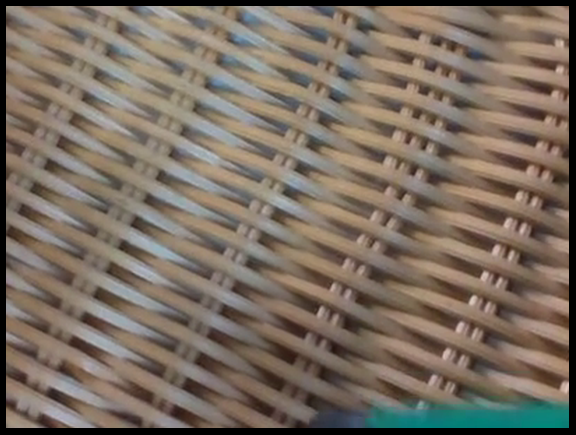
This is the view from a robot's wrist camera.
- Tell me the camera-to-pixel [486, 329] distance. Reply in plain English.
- The z-distance from the camera to pixel [486, 329] is 16.5 cm.
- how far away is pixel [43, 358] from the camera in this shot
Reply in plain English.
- In this image, the depth of pixel [43, 358] is roughly 17.0 cm.
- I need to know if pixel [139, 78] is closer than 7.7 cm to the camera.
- no
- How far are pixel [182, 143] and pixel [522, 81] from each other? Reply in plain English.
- The vector from pixel [182, 143] to pixel [522, 81] has a length of 7.0 cm.
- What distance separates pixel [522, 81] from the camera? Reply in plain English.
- Seen from the camera, pixel [522, 81] lies at a depth of 17.5 cm.
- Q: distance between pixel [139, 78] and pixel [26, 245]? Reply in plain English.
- The vector from pixel [139, 78] to pixel [26, 245] has a length of 4.3 cm.
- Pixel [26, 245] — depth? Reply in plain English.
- Pixel [26, 245] sits 17.6 cm from the camera.
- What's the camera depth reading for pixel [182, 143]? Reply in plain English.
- The range from the camera to pixel [182, 143] is 17.9 cm.
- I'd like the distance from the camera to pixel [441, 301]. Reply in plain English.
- Measured from the camera, pixel [441, 301] is 16.6 cm away.
